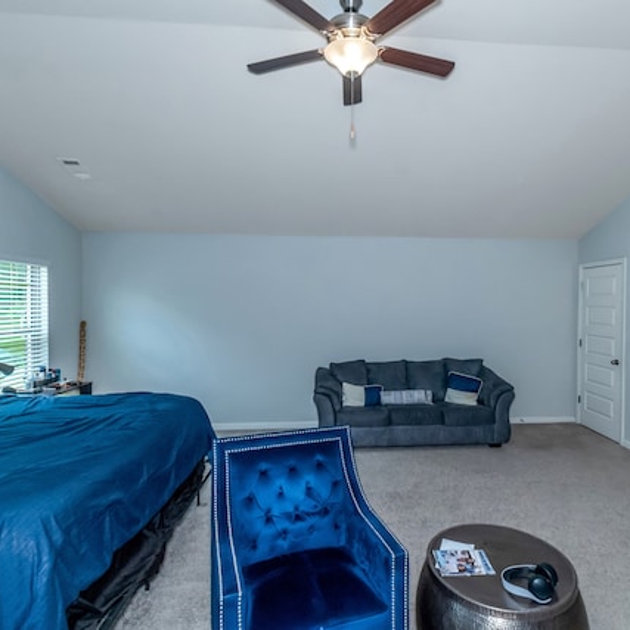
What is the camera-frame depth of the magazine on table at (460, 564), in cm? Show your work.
Opposite edges: (434, 564), (491, 563)
True size across the view ≈ 24.2 cm
Size in the image = sqrt((491 - 434)^2 + (564 - 563)^2) = 57 px
Focal length ≈ 450 px
Depth = focal length * true size / size in the image = 450 * 24.2 / 57 = 191.1 cm
